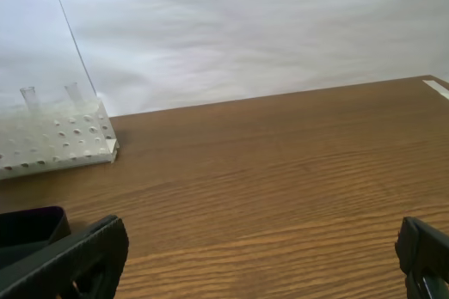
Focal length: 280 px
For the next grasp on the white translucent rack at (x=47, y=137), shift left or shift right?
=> left
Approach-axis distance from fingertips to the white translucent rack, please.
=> 261 mm
